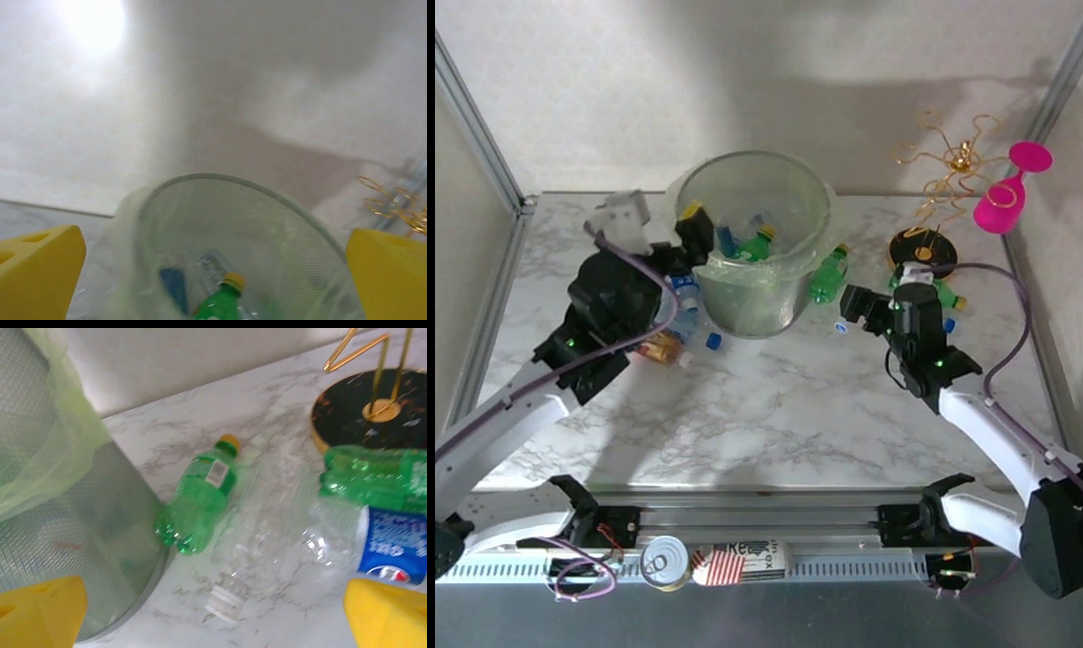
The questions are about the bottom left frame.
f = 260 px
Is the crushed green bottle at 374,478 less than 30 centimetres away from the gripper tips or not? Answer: Yes
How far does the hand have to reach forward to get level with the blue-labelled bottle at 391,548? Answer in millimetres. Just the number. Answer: 87
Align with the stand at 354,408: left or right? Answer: right
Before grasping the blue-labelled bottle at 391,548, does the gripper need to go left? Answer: No
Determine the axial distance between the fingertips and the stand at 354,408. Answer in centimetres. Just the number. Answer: 26
